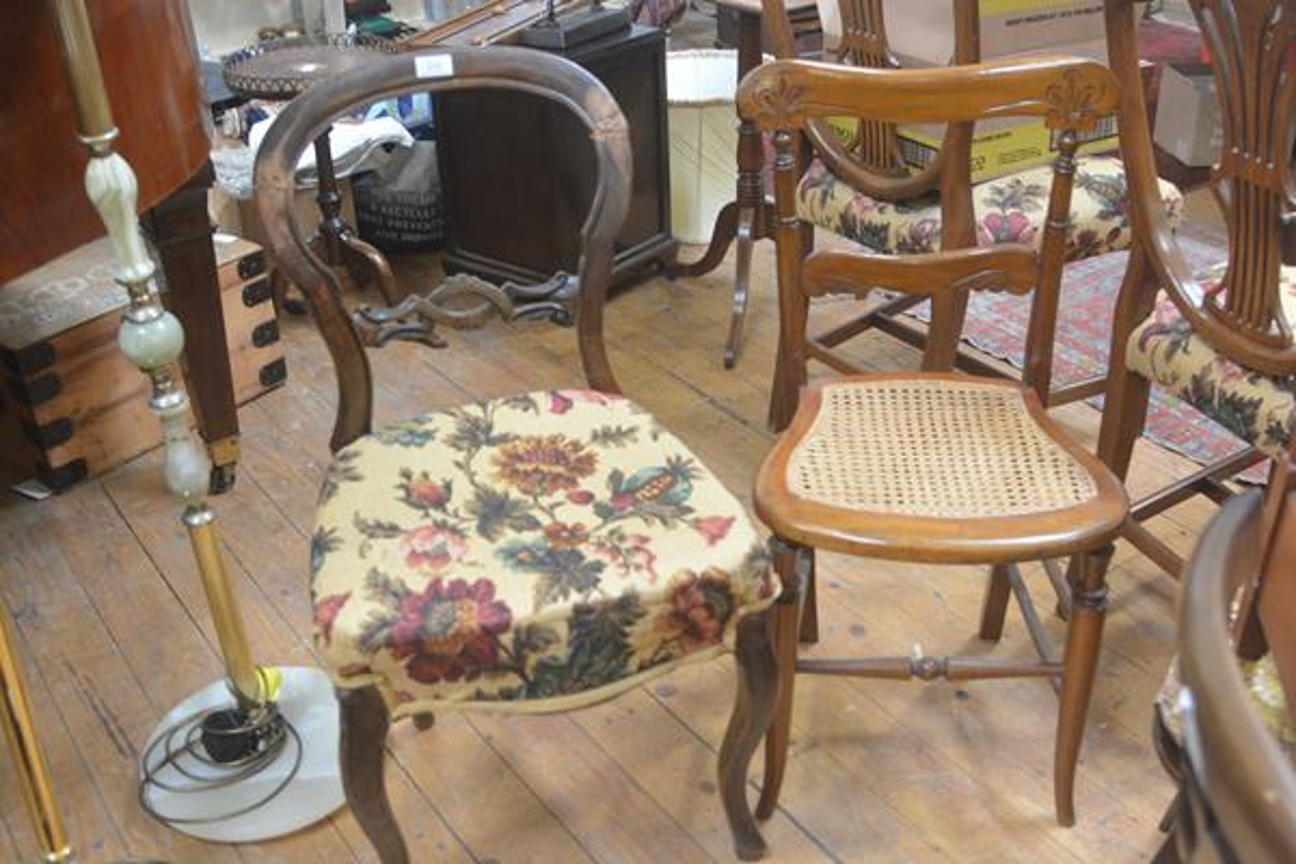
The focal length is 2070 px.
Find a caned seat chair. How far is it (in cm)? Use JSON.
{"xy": [934, 422], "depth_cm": 247.6}
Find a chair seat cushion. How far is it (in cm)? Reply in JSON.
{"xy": [528, 556], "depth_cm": 221.0}
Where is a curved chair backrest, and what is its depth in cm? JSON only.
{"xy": [441, 78], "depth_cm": 237.2}
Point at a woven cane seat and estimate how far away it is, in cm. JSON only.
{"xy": [934, 474], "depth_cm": 237.3}
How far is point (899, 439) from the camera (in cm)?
244.0
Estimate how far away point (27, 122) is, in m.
2.032
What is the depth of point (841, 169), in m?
3.078
